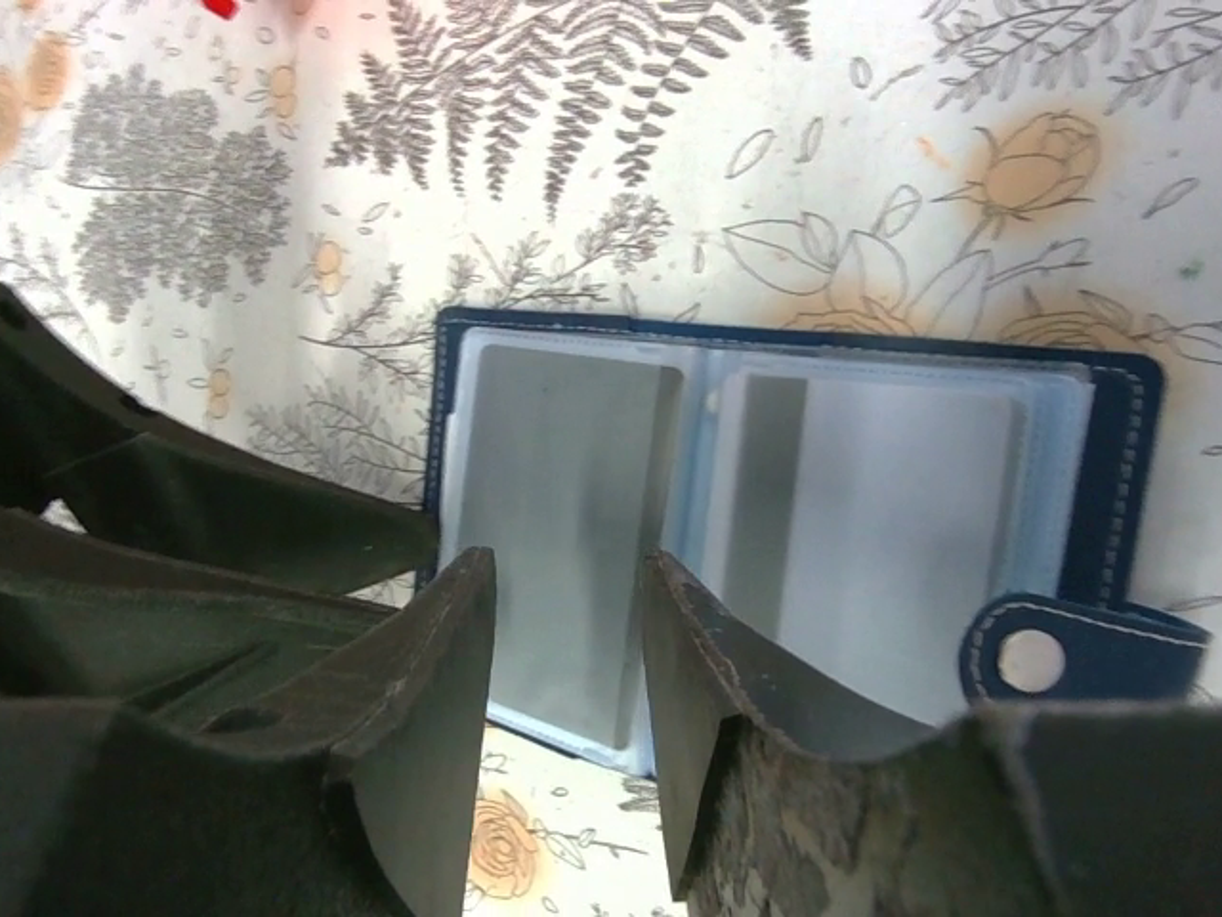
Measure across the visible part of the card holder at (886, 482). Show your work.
Physical span ≈ 14.4 cm
Opposite edges: (444, 534), (1129, 572)
Span in pixels = √((1129 - 444)² + (572 - 534)²) = 686 px
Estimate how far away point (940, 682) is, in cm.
15.5
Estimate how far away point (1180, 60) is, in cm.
13.8
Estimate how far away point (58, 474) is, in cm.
18.8
